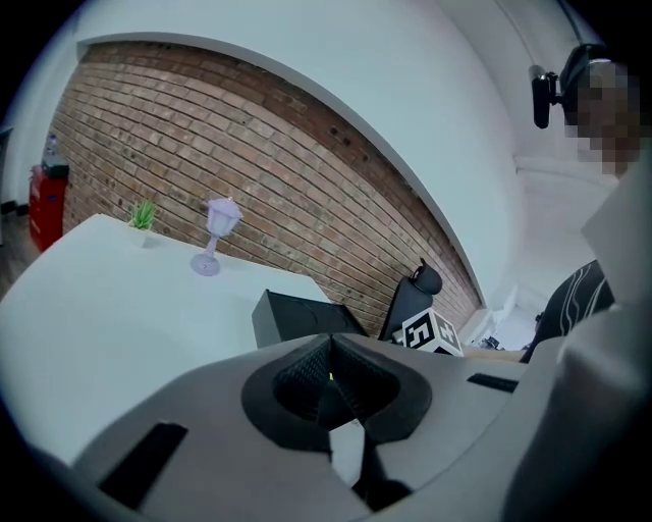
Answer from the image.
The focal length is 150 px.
* **camera range to the lilac lamp-shaped ornament located at (215, 236):** 29.8 centimetres.
* **the point at (276, 302) range from camera:** 28.2 centimetres.
* **the point at (369, 222)/the point at (312, 140) farther from lens:** The point at (369, 222).
* **farther one between the point at (429, 260) and the point at (420, 224):** The point at (429, 260).
